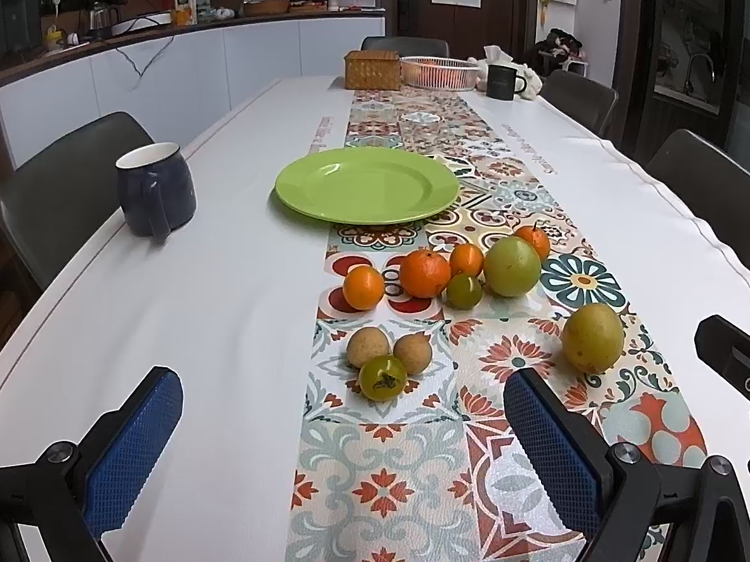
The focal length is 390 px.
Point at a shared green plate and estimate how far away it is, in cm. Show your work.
Location: (352, 184)
Opposite edges: (276, 182), (458, 189)
Apparent span = sqrt((458 - 276)^2 + (189 - 182)^2) = 182 px
Actual span ≈ 21.6 cm
Distance = focal length * actual span / apparent span = 390 * 21.6 / 182 = 46.3 cm
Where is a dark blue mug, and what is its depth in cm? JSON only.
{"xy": [155, 179], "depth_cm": 36.3}
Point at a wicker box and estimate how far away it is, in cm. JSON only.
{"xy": [366, 70], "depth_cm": 99.2}
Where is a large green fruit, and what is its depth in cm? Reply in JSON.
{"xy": [511, 271], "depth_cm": 28.7}
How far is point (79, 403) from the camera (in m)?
0.223
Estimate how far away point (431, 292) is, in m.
0.298
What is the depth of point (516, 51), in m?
2.140
